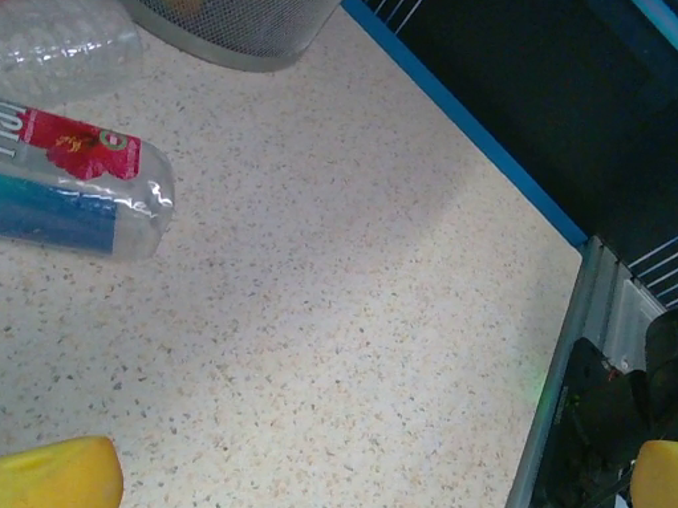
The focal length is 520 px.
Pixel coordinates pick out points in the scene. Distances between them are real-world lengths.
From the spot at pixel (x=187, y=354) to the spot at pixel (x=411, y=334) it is 165 millimeters.
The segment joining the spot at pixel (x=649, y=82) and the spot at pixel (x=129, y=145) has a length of 539 millimeters.
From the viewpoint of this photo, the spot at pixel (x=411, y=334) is 375 millimeters away.
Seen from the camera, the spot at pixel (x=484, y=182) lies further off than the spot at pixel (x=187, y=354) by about 288 millimeters.
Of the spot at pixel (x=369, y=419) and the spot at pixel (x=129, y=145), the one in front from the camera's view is the spot at pixel (x=129, y=145).
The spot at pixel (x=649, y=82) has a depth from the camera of 547 millimeters.
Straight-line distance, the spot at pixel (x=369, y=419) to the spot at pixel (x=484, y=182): 341 millimeters.
